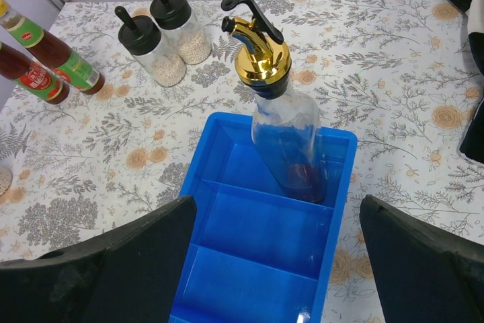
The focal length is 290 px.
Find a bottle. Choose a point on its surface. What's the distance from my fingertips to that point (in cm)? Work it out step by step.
Where the fingertips would meet: pixel (276, 200), depth ≈ 14.9 cm
Bottle: pixel (52, 52), depth ≈ 47.9 cm
Ahead = object depth − fingertip depth = 47.9 − 14.9 = 33.0 cm
Right of the fingertips ≈ -37.6 cm
Down from the fingertips ≈ -20.6 cm
Distance = √(ahead² + right² + down²) = √(33.0² + (-37.6)² + (-20.6)²) = 54.1 cm
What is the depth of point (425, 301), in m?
0.08
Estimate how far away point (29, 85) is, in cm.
52.6
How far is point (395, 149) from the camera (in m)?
0.41
